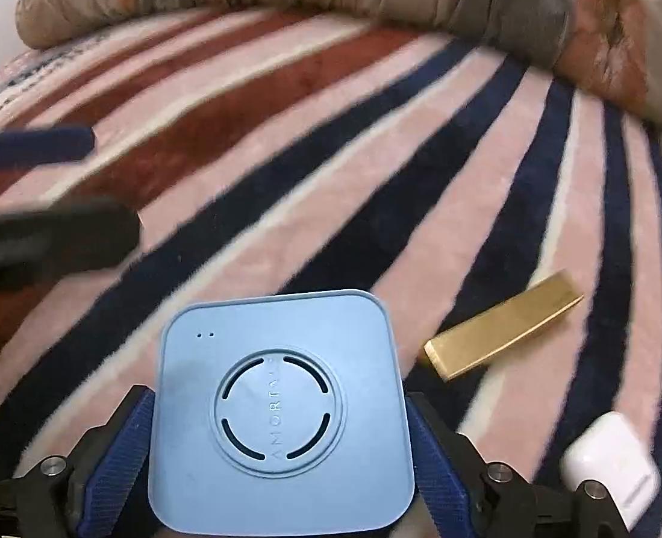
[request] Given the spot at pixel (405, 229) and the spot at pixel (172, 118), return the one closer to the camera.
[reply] The spot at pixel (405, 229)
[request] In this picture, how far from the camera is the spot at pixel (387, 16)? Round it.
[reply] 43 centimeters
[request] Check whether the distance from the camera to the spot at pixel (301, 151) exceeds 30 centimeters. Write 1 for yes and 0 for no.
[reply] 0
